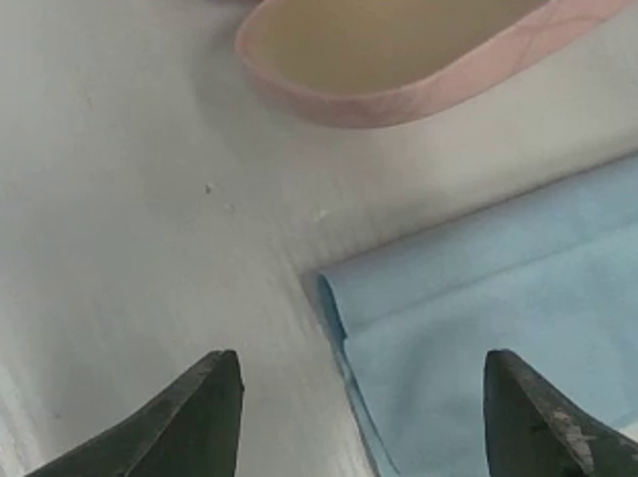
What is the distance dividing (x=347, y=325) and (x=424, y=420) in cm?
3.1

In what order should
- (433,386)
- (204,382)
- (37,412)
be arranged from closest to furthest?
(204,382) → (37,412) → (433,386)

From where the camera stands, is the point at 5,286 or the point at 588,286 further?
the point at 588,286

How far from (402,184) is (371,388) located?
1.96 inches

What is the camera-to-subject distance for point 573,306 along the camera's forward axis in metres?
0.201

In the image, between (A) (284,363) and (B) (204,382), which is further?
(A) (284,363)

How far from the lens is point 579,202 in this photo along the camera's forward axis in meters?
0.204

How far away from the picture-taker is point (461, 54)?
0.478ft

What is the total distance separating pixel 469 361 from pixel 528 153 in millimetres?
56

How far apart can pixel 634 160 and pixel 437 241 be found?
62 millimetres

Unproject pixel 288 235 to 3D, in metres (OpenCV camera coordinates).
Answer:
(-0.007, -0.001, 0.186)

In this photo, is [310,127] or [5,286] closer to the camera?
[5,286]

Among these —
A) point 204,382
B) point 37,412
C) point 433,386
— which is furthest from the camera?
point 433,386

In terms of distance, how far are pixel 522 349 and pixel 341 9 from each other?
0.094 meters

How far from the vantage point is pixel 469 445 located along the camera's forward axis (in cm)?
19.1

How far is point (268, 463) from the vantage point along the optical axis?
0.587ft

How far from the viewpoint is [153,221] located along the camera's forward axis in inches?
7.03

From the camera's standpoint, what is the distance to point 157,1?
18.4cm

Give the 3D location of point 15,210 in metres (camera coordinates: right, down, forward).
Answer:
(-0.064, -0.006, 0.172)

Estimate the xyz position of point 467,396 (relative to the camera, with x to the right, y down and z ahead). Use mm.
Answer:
(37, 39, 192)

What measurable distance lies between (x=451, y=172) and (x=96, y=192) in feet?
0.276

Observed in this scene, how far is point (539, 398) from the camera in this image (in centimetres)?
11.2

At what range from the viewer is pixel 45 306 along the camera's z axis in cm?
17.1
